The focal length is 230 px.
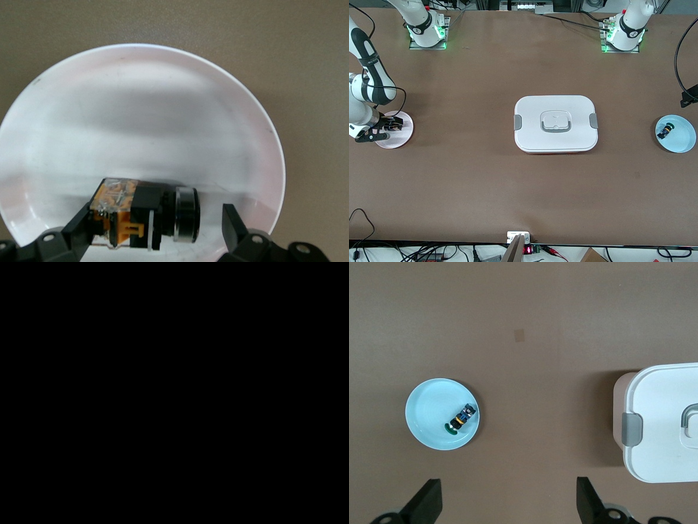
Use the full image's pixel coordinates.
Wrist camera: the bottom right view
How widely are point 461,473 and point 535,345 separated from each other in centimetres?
39.3

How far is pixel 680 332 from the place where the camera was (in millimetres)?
557

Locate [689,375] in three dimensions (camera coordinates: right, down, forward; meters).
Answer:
(0.310, -0.032, 0.421)

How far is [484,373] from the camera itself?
1.879 ft

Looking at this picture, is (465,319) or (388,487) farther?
(388,487)

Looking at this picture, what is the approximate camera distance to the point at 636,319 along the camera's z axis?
552 mm

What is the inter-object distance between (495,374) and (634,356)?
0.349 metres

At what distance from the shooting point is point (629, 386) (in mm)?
435

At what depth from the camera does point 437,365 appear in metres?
0.570

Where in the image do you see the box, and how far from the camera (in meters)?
(669, 422), 0.437 meters

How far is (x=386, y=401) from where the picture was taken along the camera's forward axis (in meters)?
0.584

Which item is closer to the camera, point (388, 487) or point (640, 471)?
point (640, 471)

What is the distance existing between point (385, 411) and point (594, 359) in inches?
21.60

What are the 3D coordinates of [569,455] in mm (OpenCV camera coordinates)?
(122, 168, 607)

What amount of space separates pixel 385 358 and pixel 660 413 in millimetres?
634

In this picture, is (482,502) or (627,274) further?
(482,502)

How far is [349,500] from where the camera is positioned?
627 millimetres

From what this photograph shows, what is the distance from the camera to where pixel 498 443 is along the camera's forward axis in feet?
1.975
